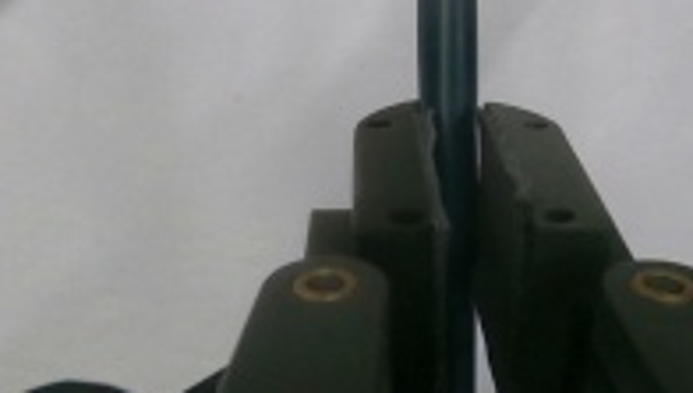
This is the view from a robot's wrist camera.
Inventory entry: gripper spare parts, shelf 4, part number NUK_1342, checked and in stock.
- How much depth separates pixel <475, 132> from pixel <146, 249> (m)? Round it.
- 0.06 meters
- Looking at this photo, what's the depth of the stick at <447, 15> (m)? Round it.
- 0.10 meters
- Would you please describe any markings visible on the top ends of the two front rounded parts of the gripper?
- Each has a round hole ringed by a brassy, gold-coloured rim.
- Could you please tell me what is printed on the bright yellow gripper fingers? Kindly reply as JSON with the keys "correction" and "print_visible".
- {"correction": "The gripper fingers are dark grey or black, not bright yellow.", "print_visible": false}
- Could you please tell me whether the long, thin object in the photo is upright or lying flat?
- It is upright.
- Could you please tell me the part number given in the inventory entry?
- The part number is NUK_1342.
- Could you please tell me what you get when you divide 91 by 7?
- Dividing 91 by 7 gives 13.
